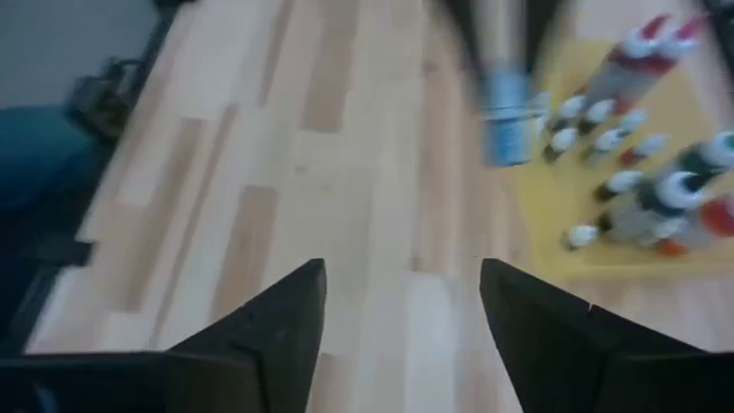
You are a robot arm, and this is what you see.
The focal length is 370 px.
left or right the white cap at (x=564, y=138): right
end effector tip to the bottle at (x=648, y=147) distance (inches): 15.9
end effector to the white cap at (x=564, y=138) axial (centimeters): 28.7
